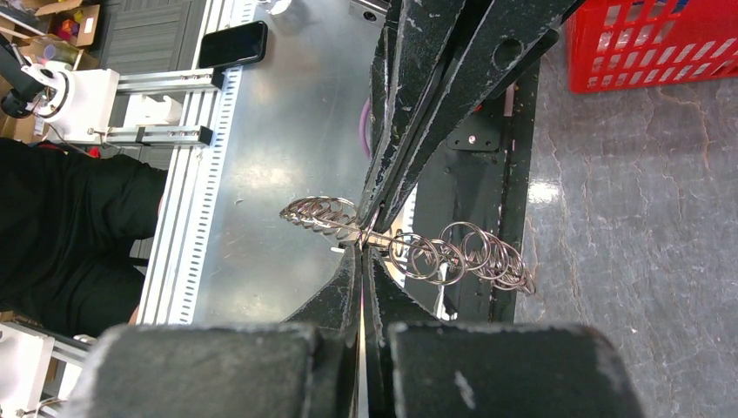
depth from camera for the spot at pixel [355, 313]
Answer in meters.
0.083 m.
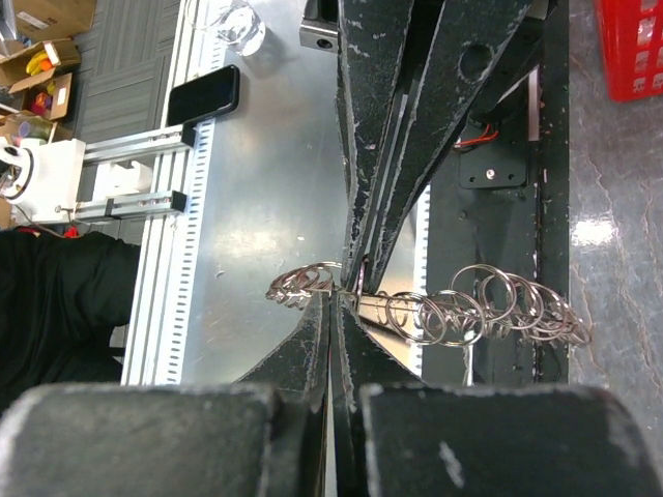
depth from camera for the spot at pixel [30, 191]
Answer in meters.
0.772 m.
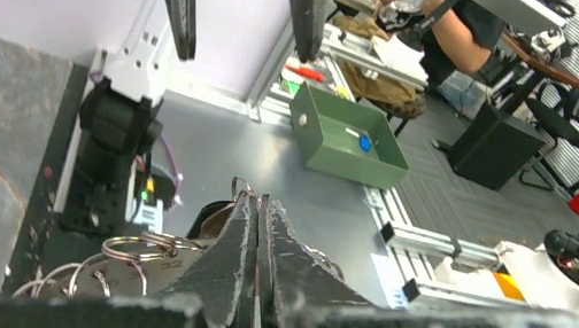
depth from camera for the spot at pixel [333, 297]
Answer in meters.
0.079 m.
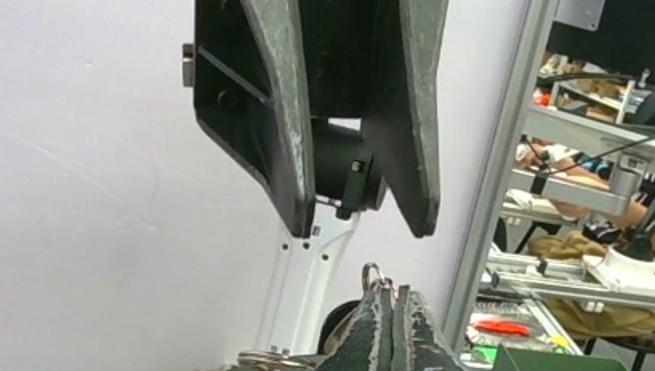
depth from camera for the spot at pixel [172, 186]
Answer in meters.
0.849 m.
